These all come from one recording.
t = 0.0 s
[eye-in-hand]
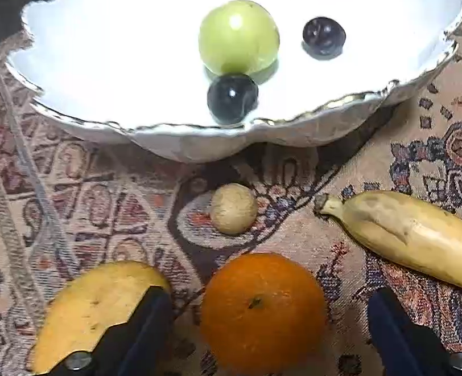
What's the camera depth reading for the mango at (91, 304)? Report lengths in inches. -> That's 4.9 in.
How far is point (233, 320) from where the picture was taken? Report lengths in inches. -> 4.4 in from the camera.
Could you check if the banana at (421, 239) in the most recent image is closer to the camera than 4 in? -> no
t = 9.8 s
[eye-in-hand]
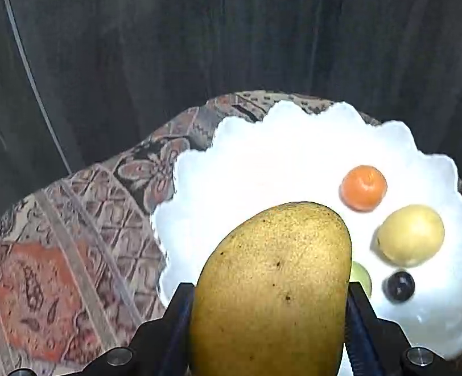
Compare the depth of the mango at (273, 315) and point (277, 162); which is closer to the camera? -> Closer: the mango at (273, 315)
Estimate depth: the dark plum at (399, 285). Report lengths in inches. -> The dark plum at (399, 285) sits about 10.2 in away.
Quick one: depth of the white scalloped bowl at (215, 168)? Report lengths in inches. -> The depth is 12.7 in.
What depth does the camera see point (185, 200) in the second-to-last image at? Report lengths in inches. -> Its depth is about 7.1 in.
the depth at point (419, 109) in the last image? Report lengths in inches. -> It's roughly 17.5 in from the lens.
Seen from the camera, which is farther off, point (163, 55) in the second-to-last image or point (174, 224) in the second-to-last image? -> Farther: point (163, 55) in the second-to-last image
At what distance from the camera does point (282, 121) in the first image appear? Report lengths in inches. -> Around 4.8 in.
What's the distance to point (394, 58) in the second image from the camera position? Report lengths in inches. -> About 17.3 in.
